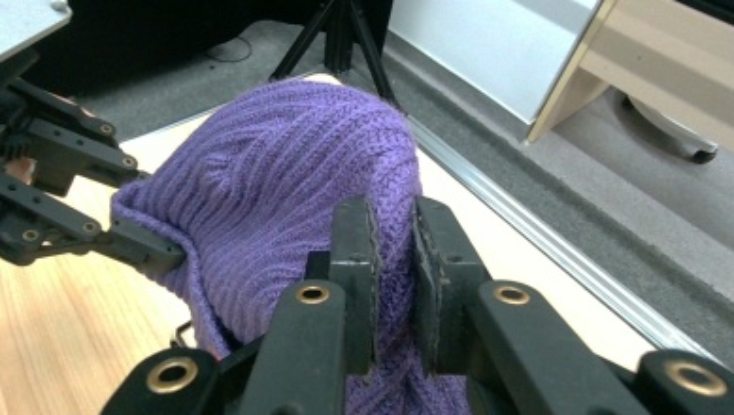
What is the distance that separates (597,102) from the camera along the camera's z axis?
1655 millimetres

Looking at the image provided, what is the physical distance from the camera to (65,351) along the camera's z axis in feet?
1.098

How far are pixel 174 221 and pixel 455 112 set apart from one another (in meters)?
1.445

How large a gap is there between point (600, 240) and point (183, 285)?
1.285 metres

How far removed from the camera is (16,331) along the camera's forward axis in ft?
1.111

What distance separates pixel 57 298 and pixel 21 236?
24.7 cm

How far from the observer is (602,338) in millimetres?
406

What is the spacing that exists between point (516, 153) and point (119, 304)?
1.315m

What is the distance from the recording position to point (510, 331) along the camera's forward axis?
2.43 inches

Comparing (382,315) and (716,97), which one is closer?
(382,315)

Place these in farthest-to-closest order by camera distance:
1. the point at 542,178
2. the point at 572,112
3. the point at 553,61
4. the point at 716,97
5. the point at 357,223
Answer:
the point at 572,112, the point at 542,178, the point at 553,61, the point at 716,97, the point at 357,223

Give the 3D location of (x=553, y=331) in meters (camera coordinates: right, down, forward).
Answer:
(0.028, 0.018, 0.062)

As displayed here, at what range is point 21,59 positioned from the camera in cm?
17.9

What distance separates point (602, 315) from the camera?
42.1 centimetres

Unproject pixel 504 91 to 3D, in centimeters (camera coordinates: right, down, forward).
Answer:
(48.0, -40.6, 144.2)

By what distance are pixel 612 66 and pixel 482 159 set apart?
0.443m

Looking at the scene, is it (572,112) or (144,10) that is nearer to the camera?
(144,10)

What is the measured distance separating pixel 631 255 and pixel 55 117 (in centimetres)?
136.8

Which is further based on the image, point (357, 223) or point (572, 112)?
point (572, 112)

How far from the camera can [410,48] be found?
165.9 cm

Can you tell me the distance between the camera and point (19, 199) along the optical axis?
169 millimetres

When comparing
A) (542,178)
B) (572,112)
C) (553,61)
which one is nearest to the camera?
(553,61)

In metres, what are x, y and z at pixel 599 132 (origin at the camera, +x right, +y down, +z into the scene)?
(0.858, -0.276, 1.537)
